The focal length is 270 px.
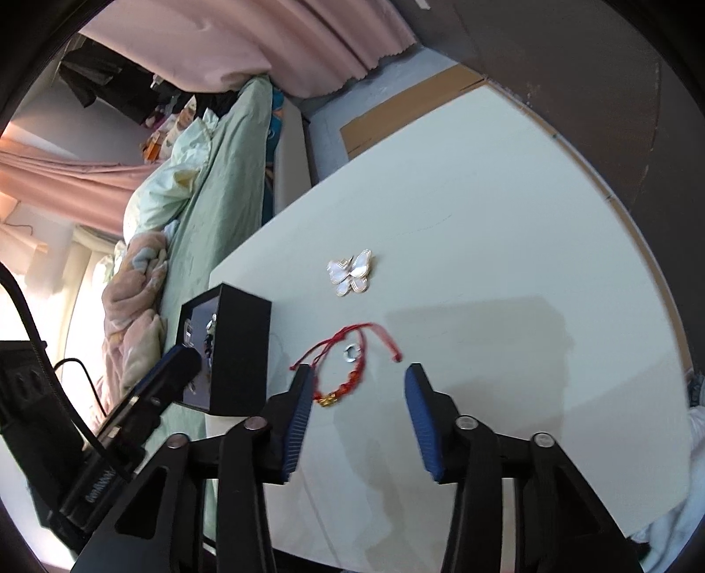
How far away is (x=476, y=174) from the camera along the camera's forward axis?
0.17 meters

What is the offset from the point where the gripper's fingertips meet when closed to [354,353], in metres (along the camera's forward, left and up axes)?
(0.060, 0.003, 0.002)

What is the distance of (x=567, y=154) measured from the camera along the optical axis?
0.12 m

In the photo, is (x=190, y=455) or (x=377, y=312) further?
(x=377, y=312)

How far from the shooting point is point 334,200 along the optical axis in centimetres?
24.8

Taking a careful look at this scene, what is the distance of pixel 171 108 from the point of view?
50.63 inches

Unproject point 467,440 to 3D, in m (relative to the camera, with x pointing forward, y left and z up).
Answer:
(0.070, -0.034, -0.041)

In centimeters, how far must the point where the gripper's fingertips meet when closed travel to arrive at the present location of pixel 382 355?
5.1

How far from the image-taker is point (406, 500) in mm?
135

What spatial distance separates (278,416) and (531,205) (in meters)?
0.18

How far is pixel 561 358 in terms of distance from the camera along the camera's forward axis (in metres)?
0.11

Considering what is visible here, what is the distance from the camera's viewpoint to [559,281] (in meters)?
0.12

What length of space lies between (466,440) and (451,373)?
0.260 ft

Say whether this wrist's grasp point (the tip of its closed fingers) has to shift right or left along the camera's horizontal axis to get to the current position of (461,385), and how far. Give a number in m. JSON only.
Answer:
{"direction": "right", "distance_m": 0.058}

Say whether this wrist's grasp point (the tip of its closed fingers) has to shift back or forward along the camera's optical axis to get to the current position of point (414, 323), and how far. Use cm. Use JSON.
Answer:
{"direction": "forward", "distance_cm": 4.0}

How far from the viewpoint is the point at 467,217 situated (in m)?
0.16

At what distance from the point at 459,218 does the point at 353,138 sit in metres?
1.06

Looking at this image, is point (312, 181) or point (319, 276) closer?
point (319, 276)

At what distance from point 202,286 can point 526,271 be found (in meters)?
0.44

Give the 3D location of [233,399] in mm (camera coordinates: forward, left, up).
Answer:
(201, 103, -80)

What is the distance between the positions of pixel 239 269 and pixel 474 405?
303mm

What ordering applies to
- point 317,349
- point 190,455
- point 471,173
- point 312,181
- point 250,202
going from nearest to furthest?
point 190,455
point 471,173
point 317,349
point 250,202
point 312,181

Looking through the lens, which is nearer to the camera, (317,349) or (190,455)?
(190,455)

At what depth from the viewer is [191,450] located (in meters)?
0.06

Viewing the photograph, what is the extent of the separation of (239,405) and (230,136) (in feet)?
2.53

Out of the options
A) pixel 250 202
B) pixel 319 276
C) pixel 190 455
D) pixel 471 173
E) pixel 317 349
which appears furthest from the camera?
pixel 250 202

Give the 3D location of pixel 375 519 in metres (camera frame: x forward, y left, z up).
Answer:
(0.140, -0.013, -0.145)
